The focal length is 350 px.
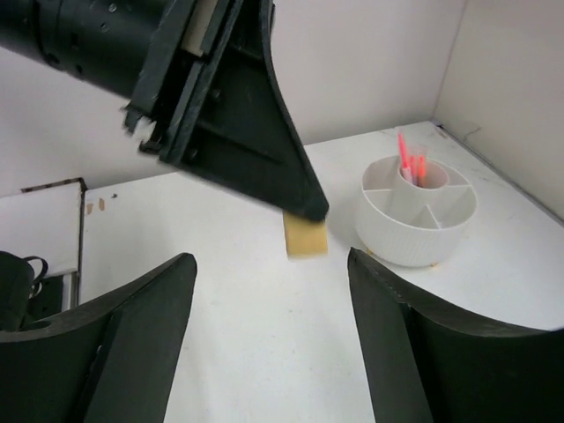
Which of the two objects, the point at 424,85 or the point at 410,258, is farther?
the point at 424,85

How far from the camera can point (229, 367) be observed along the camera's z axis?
379 mm

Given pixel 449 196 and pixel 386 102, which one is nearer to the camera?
pixel 449 196

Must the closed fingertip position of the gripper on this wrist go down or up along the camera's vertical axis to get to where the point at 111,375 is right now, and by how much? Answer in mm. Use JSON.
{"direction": "down", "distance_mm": 18}

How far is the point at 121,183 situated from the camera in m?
0.60

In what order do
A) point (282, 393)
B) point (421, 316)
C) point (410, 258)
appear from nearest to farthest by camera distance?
point (421, 316)
point (282, 393)
point (410, 258)

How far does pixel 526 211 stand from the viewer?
1.832 feet

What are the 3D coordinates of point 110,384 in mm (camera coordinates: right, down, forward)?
(-39, 39, 78)

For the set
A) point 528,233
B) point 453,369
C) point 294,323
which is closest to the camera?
point 453,369

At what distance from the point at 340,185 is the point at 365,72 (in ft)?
0.77

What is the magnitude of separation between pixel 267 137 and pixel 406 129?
63.8 cm

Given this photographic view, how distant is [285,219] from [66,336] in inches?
5.29

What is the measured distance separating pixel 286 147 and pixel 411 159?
31.7 centimetres

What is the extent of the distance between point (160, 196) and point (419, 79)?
0.56 metres

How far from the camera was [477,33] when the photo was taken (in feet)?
2.07

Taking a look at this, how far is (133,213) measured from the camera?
545mm

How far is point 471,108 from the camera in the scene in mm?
689

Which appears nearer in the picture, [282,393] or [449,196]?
[282,393]

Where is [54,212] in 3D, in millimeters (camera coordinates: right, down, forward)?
(-358, -2, 538)

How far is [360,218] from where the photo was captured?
467 millimetres

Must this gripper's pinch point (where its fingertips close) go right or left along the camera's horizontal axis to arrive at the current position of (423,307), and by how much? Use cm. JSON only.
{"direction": "right", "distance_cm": 3.9}

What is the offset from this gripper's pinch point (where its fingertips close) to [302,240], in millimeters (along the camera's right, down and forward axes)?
(16, -5, 43)

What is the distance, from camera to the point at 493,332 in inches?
2.40

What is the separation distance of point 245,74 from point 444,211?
1.221ft

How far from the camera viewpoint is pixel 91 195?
0.57 meters

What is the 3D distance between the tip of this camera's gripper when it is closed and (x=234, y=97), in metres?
0.08

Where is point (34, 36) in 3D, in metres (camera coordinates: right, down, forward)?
(-0.115, -0.082, 0.159)
